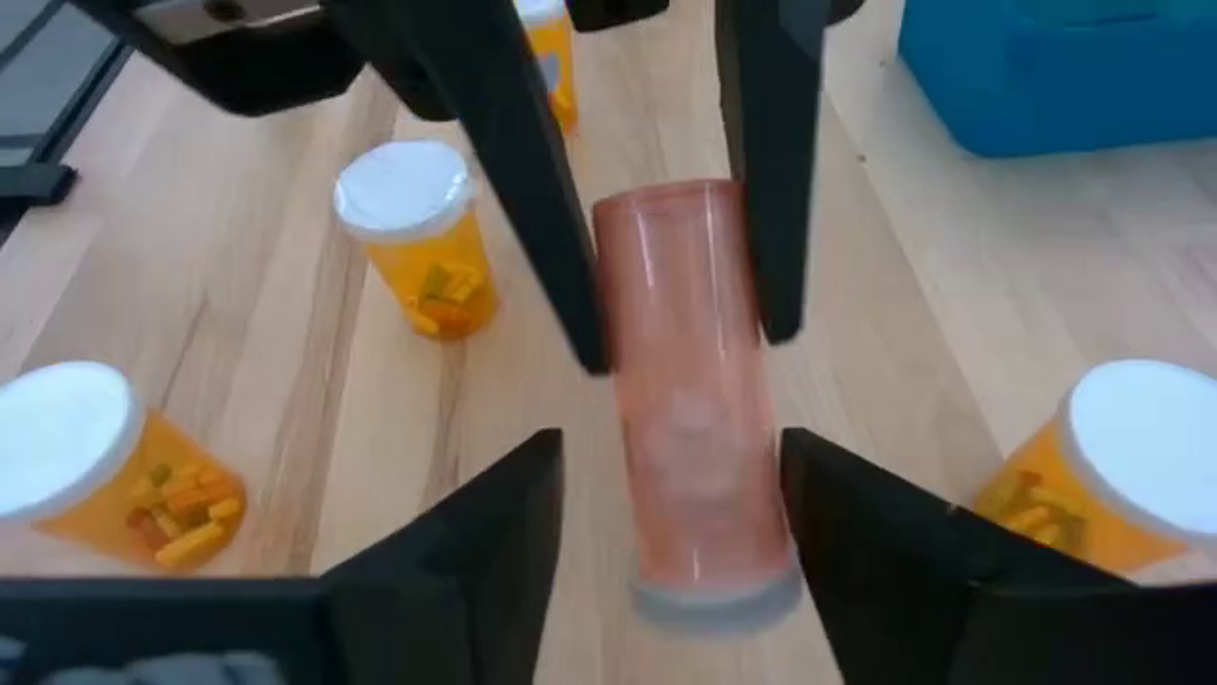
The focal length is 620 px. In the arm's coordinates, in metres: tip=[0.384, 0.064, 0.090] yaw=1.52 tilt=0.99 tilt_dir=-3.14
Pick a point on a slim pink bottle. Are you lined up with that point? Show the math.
Slim pink bottle: at (715, 583)
Going straight down, the gripper lands at: (671, 450)
Offset right in the picture ≈ 0.004 m
Offset up in the picture ≈ -0.026 m
Picture right, in the arm's axes = (cos(yaw), sin(yaw)) = (cos(1.52), sin(1.52)) = (0.051, 0.999)
Picture up, in the arm's axes = (-sin(yaw), cos(yaw)) = (-0.999, 0.051)
Move = offset right * picture right + offset up * picture up = 0.004 * (0.051, 0.999) + (-0.026) * (-0.999, 0.051) = (0.026, 0.003) m
Target = tip + move = (0.384, 0.064) + (0.026, 0.003) = (0.410, 0.067) m
Distance to move = sqrt(0.026^2 + 0.003^2) = 0.026 m
Lined up (within 0.02 m)? 0.026 >= 0.02, so no
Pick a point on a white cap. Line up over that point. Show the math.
White cap: at (69, 406)
Going straight down, the gripper lands at: (671, 450)
Offset right in the picture ≈ -0.159 m
Offset up in the picture ≈ 0.033 m
Picture right, in the arm's axes = (cos(yaw), sin(yaw)) = (cos(1.52), sin(1.52)) = (0.051, 0.999)
Picture up, in the arm's axes = (-sin(yaw), cos(yaw)) = (-0.999, 0.051)
Move = offset right * picture right + offset up * picture up = -0.159 * (0.051, 0.999) + 0.033 * (-0.999, 0.051) = (-0.041, -0.157) m
Target = tip + move = (0.384, 0.064) + (-0.041, -0.157) = (0.343, -0.093) m
Distance to move = sqrt((-0.041)^2 + (-0.157)^2) = 0.162 m
Already lined up (within 0.02 m)? 0.162 >= 0.02, so no
